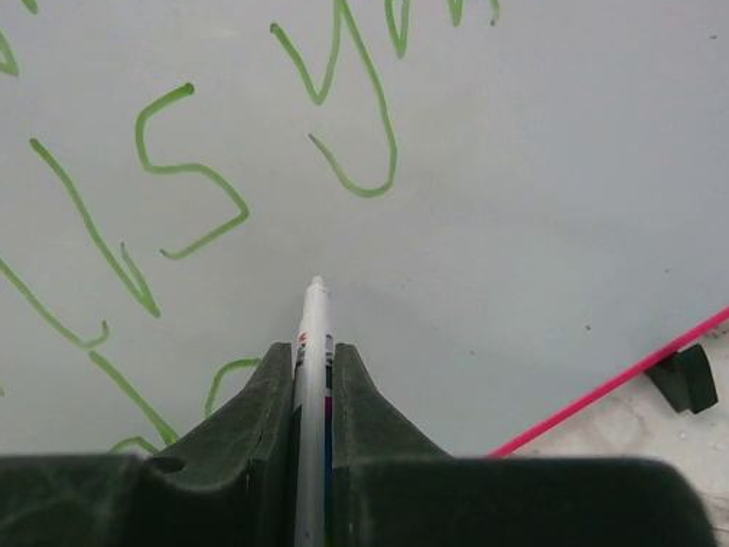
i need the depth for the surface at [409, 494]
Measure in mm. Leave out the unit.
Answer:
34
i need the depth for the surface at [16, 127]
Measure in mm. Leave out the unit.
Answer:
168
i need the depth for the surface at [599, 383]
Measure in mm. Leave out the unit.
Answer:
256
